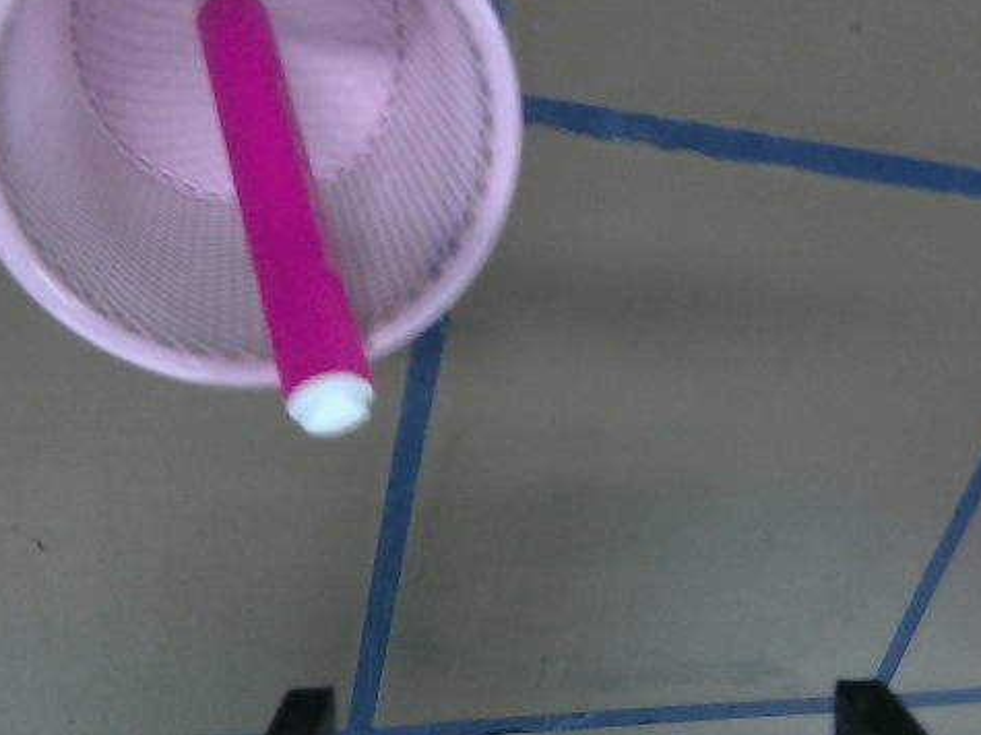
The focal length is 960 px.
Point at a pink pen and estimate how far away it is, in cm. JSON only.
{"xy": [325, 372], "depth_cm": 16.1}
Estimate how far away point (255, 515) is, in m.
0.310
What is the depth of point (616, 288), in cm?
30.3
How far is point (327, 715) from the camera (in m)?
0.142
